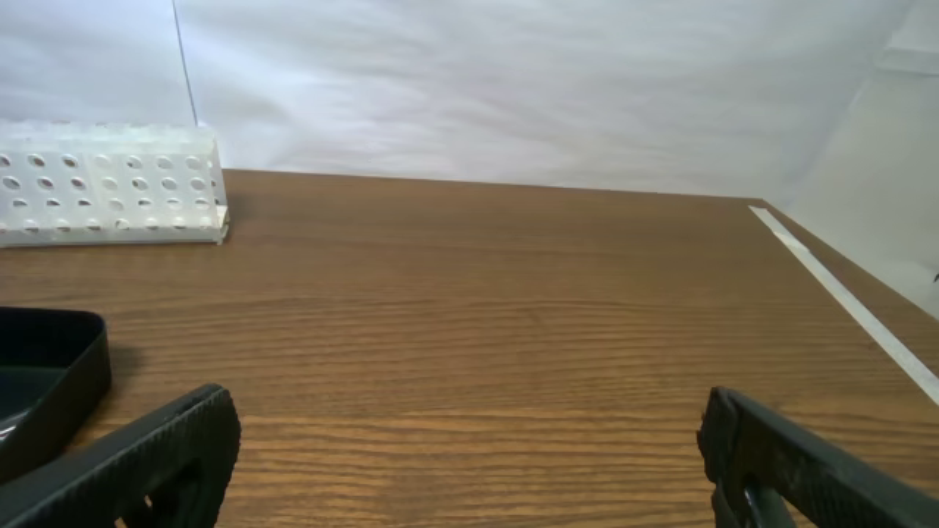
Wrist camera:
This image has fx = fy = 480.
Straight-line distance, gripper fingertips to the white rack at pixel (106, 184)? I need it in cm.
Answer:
Estimated at 43.0 cm.
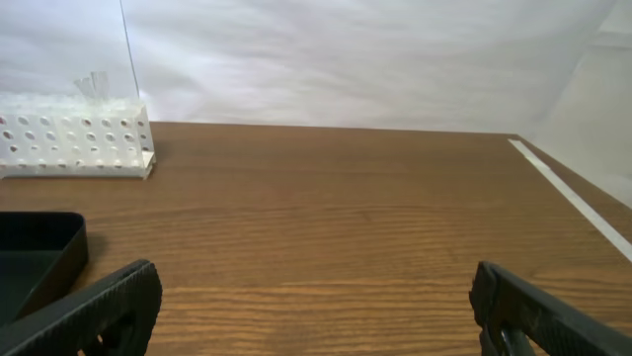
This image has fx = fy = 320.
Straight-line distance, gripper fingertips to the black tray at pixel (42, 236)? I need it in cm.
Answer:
Estimated at 33.2 cm.
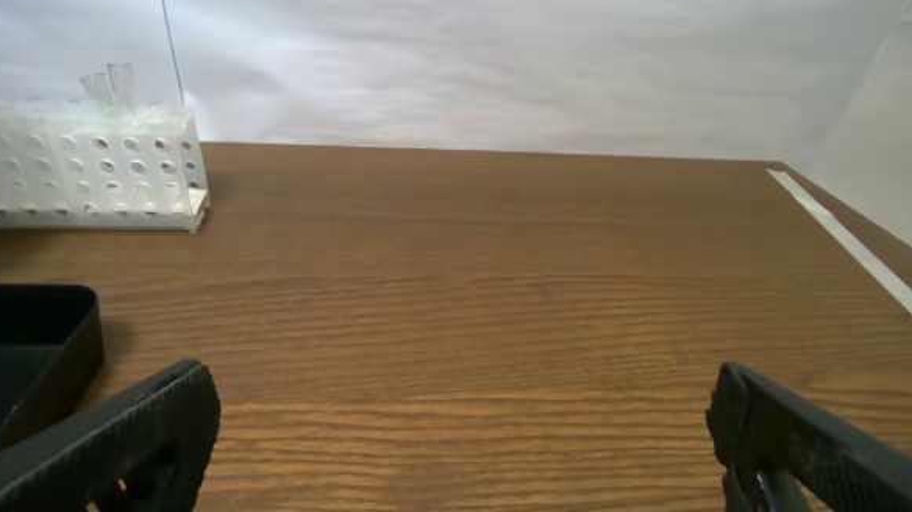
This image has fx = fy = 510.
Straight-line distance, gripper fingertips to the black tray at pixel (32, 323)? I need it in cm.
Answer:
Estimated at 33.2 cm.
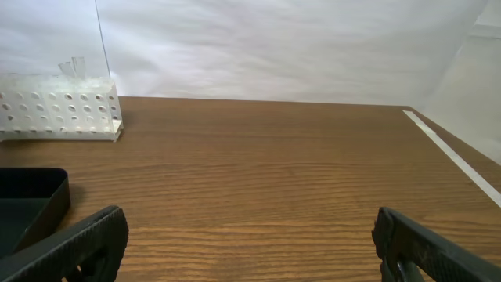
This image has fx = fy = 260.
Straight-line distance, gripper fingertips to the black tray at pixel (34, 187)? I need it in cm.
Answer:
Estimated at 33.1 cm.
